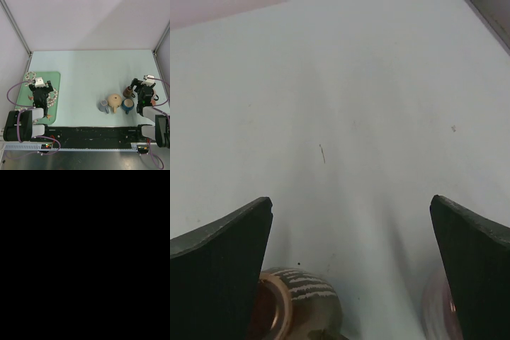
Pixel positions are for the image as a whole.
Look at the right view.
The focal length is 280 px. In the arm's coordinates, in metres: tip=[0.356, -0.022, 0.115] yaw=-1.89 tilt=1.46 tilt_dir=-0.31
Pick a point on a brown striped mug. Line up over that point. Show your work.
Brown striped mug: at (303, 301)
Spot straight below the gripper: (366, 254)
Gap right in the image ≈ -0.031 m
Gap up in the image ≈ -0.044 m
Image right, in the arm's axes = (cos(yaw), sin(yaw)) = (cos(-1.89), sin(-1.89)) = (-0.314, -0.949)
Image up, in the arm's axes = (-sin(yaw), cos(yaw)) = (0.949, -0.314)
Move = gap right · image right + gap up · image up = -0.031 · (-0.314, -0.949) + (-0.044) · (0.949, -0.314) = (-0.032, 0.043) m
Goal = tip + move = (0.356, -0.022) + (-0.032, 0.043) = (0.324, 0.021) m
Length of the move = √((-0.032)² + 0.043²) = 0.054 m
Lined up before the move (within 0.02 m)? 0.054 ≥ 0.02, so no
